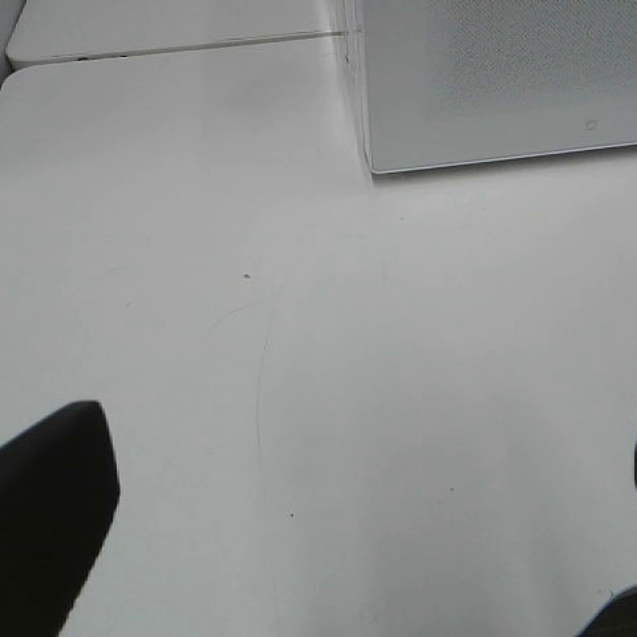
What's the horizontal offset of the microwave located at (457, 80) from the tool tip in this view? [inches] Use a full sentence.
Relative to the jaws, the side-to-side position of the microwave located at (457, 80) is 2.4 inches to the right.
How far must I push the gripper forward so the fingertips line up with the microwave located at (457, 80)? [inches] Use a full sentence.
Along the gripper's pointing direction, the microwave located at (457, 80) lies ahead of the fingertips by 15.0 inches.
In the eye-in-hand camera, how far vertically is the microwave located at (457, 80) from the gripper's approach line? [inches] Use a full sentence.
In the eye-in-hand camera, the up/down gap between the gripper's aim and the microwave located at (457, 80) is 1.8 inches up.
